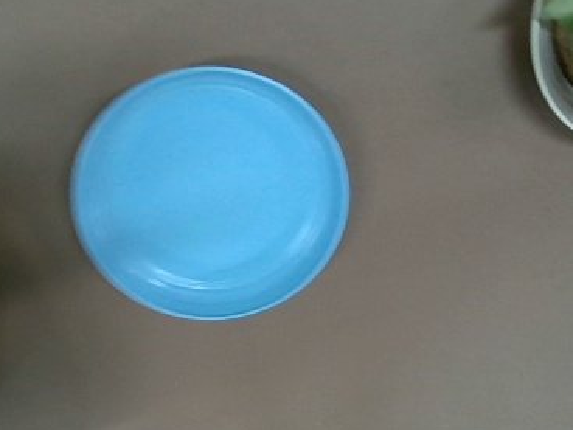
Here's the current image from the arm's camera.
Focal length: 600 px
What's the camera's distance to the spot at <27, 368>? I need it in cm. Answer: 50 centimetres or so.
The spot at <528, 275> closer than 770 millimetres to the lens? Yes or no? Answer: Yes.
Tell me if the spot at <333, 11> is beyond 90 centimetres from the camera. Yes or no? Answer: No.
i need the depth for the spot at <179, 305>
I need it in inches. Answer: It's about 19 inches away.
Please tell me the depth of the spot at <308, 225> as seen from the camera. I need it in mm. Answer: Approximately 471 millimetres.
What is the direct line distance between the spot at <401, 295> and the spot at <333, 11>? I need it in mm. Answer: I'd say 241 millimetres.
